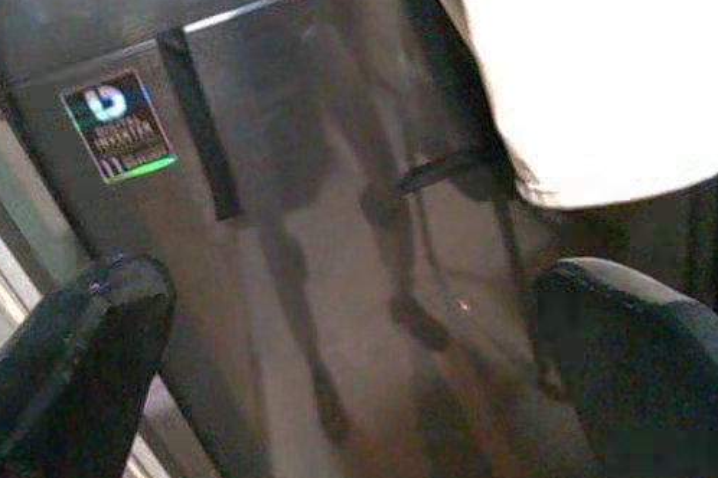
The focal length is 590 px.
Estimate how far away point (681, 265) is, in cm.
54.8
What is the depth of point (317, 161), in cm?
38.8
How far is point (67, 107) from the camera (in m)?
0.339
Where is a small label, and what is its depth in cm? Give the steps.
Position in the image: (113, 115)
Edges: (98, 84), (140, 175)
Apparent size = sqrt((140 - 98)^2 + (175 - 84)^2) = 100 px
True size: about 5.9 cm
Distance from the camera = focal length * true size / apparent size = 590 * 5.9 / 100 = 34.8 cm
